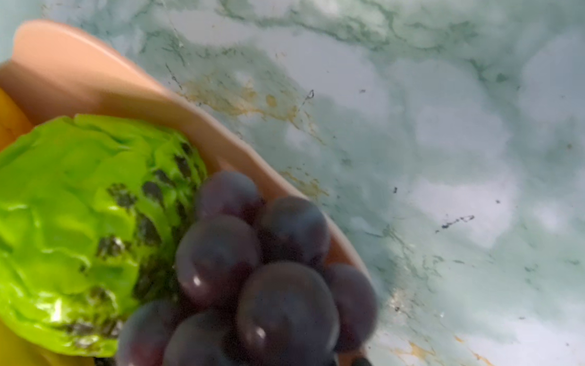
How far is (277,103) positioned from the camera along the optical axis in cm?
14.8

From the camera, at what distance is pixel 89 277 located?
8.0cm

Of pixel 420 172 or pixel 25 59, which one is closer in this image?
pixel 25 59

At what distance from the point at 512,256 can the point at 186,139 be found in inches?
5.09

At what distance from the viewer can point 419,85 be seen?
0.13 metres

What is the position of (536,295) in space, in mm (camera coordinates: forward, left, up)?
(146, -95, -41)

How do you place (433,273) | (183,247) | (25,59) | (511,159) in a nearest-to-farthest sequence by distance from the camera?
(183,247), (25,59), (511,159), (433,273)

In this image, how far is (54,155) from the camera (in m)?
0.09

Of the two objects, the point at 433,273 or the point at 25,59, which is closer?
the point at 25,59

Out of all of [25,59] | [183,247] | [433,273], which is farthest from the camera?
[433,273]

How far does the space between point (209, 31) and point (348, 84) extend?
0.204ft

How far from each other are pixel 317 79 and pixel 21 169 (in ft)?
0.34

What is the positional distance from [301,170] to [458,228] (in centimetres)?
6.6

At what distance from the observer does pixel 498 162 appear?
0.441 feet

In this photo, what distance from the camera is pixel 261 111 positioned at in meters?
0.15

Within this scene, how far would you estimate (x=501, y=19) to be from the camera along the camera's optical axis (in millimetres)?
120

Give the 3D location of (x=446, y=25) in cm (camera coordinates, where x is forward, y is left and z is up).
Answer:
(12.5, -5.3, 5.1)

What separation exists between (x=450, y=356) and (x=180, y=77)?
0.555 feet

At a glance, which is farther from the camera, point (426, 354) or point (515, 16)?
point (426, 354)

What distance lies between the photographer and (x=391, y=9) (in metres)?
0.13

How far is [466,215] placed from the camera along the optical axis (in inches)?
5.64

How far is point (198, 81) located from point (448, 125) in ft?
0.34

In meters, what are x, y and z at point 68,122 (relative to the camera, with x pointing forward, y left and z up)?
(0.096, 0.065, 0.016)
